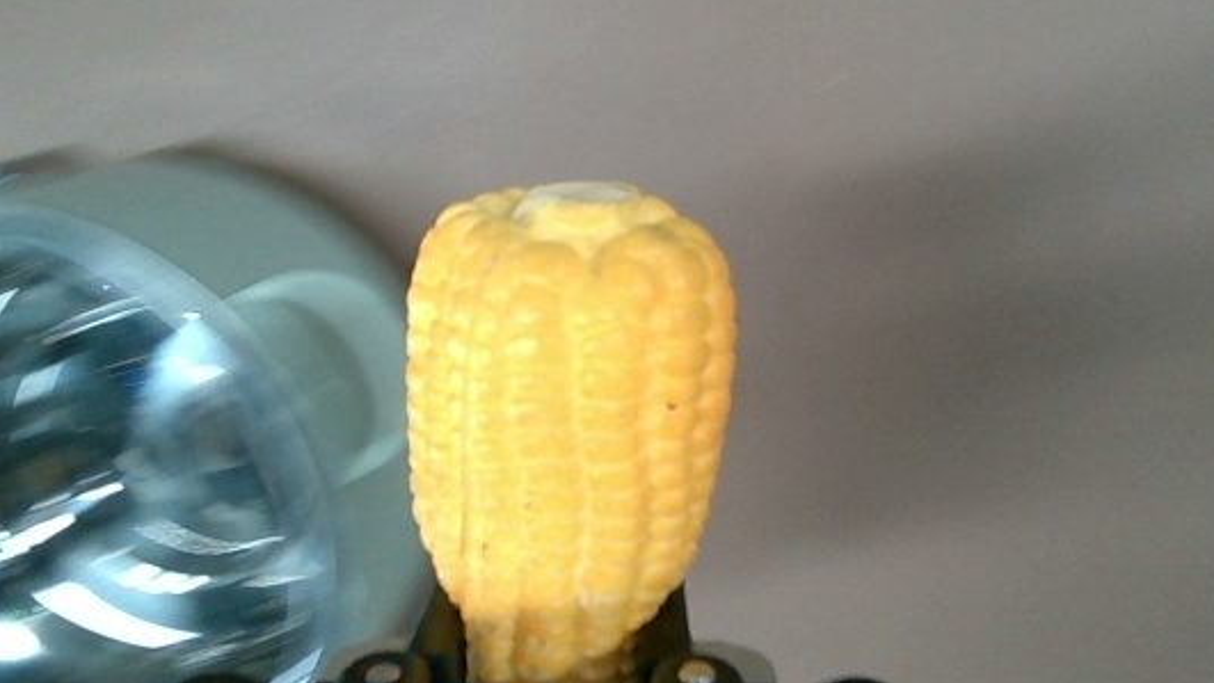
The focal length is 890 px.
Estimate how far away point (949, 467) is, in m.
0.394
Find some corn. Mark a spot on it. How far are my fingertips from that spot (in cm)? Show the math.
Where the fingertips would meet: pixel (567, 608), depth ≈ 16.4 cm
Corn: pixel (570, 311), depth ≈ 11.7 cm
Forward = object depth - fingertip depth = 11.7 - 16.4 = -4.7 cm
Right of the fingertips ≈ 0.4 cm
Down from the fingertips ≈ -5.6 cm
Total distance = sqrt(forward^2 + right^2 + down^2) = sqrt((-4.7)^2 + 0.4^2 + (-5.6)^2) = 7.3 cm
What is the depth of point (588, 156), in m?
0.379
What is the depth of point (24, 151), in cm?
40.2
